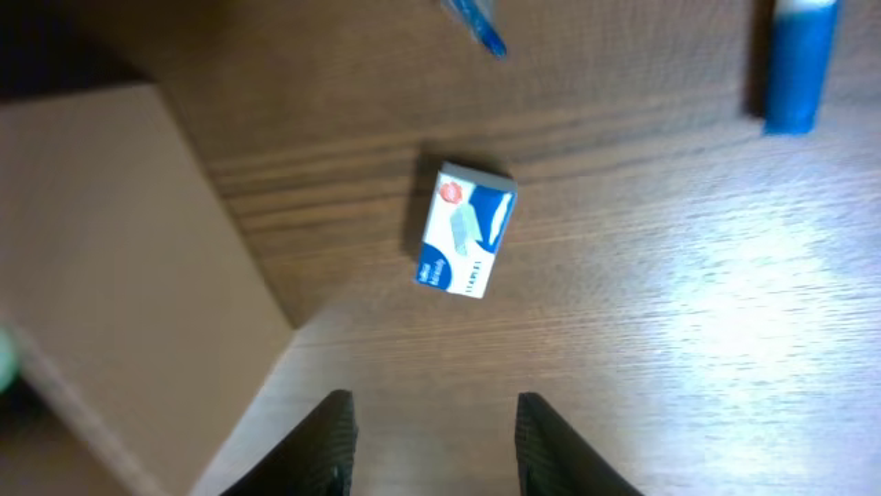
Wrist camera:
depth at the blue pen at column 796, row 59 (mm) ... 137
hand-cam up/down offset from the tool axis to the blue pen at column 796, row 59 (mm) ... 67 up
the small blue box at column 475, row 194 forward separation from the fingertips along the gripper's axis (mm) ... 90
